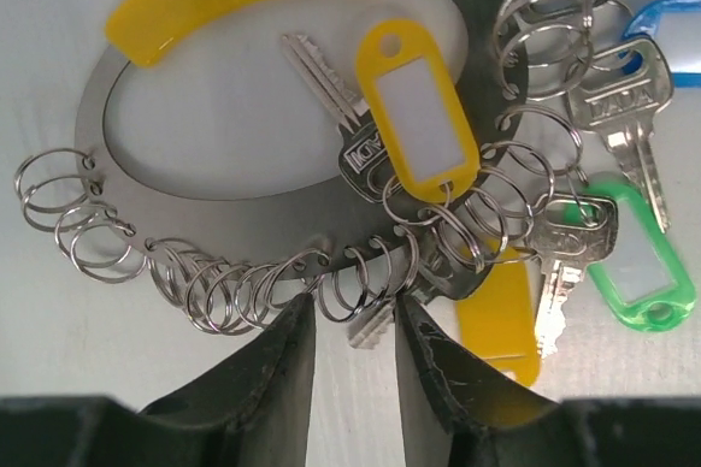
Q: If the green-tagged key at (642,278) were shoved straight away from the yellow tag at (404,78), which way would it slide in the camera's view, left or right?
A: right
Q: Suppose the gripper picks items starting from the bottom of the frame and working up. Which of the green-tagged key at (642,278) or the yellow tag at (404,78) does it pick first?
A: the green-tagged key
Q: Of the yellow tag at (404,78) or the green-tagged key at (642,278), which one would someone be wrong to call the one on the right in this photo?
A: the yellow tag
